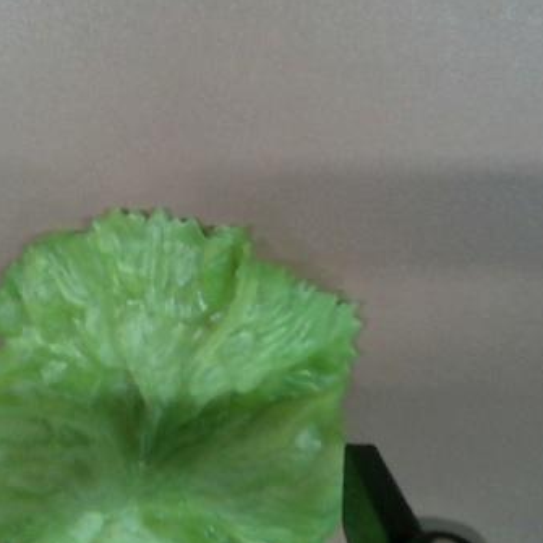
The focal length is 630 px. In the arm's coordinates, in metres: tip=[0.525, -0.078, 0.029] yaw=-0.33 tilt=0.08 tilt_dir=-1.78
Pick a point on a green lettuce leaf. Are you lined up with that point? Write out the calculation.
Green lettuce leaf: at (156, 401)
Going straight down, the gripper lands at: (170, 418)
Offset right in the image ≈ -0.003 m
Offset up in the image ≈ 0.005 m
Image right, in the arm's axes = (cos(yaw), sin(yaw)) = (cos(-0.33), sin(-0.33)) = (0.946, -0.324)
Image up, in the arm's axes = (-sin(yaw), cos(yaw)) = (0.324, 0.946)
Move = offset right * image right + offset up * image up = -0.003 * (0.946, -0.324) + 0.005 * (0.324, 0.946) = (-0.001, 0.006) m
Target = tip + move = (0.525, -0.078) + (-0.001, 0.006) = (0.524, -0.072) m
Length of the move = sqrt((-0.001)^2 + 0.006^2) = 0.006 m
Lined up (within 0.02 m)? 0.006 < 0.02, so yes
